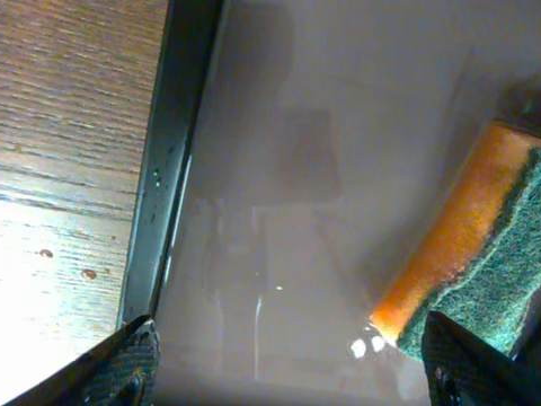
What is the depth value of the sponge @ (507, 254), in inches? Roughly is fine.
The sponge @ (507, 254) sits about 5 in away.

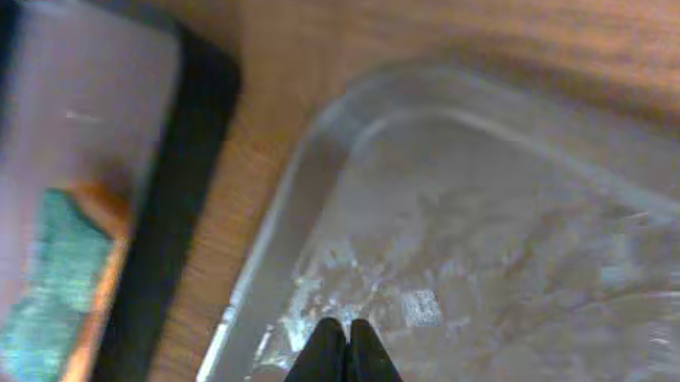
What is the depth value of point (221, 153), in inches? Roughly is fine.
Point (221, 153) sits about 8 in away.

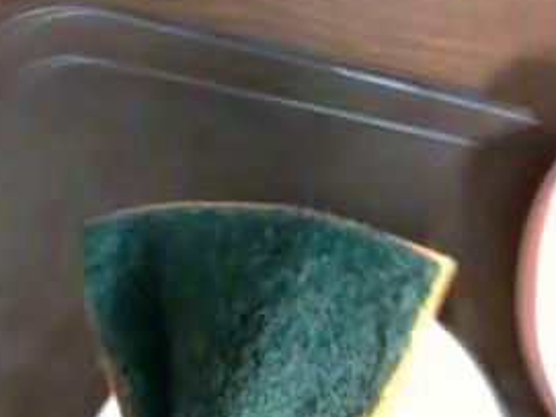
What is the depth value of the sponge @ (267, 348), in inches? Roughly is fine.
The sponge @ (267, 348) sits about 4 in away.

